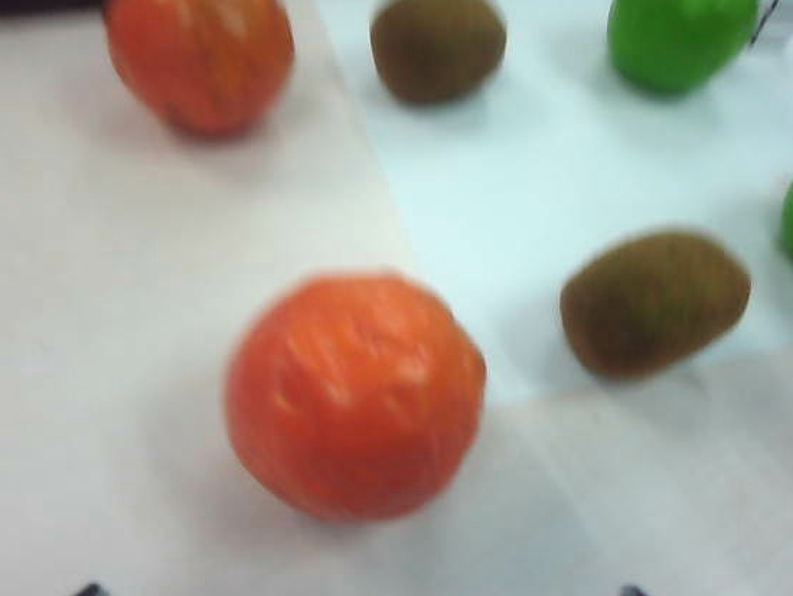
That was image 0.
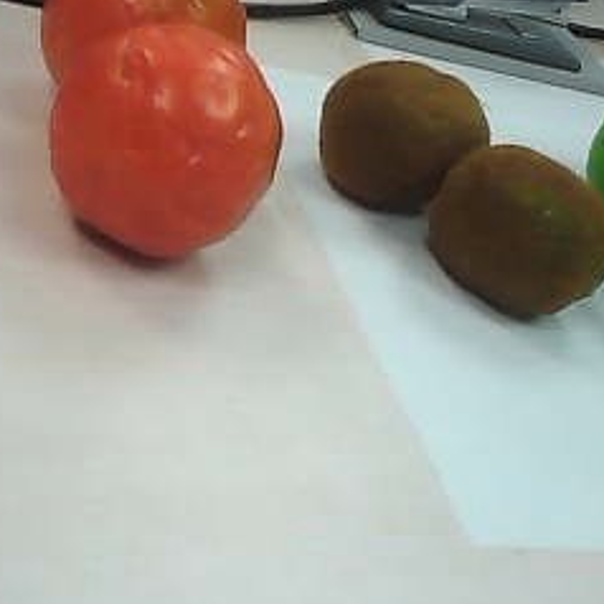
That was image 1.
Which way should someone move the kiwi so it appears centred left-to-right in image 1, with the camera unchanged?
left

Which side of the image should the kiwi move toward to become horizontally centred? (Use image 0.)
left

